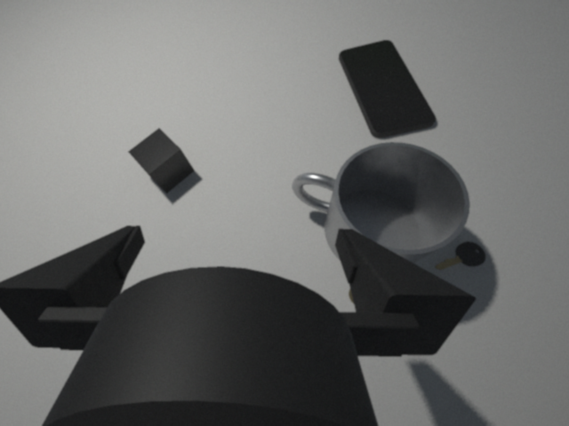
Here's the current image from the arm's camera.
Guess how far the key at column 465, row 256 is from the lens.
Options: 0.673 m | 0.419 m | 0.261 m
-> 0.261 m
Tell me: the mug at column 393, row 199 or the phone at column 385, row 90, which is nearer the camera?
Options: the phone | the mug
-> the mug
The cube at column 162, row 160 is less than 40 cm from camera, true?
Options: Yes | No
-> Yes
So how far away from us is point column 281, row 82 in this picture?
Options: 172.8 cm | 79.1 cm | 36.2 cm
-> 36.2 cm
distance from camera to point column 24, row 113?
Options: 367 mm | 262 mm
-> 367 mm
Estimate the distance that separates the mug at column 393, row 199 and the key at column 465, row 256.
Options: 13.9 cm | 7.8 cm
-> 7.8 cm
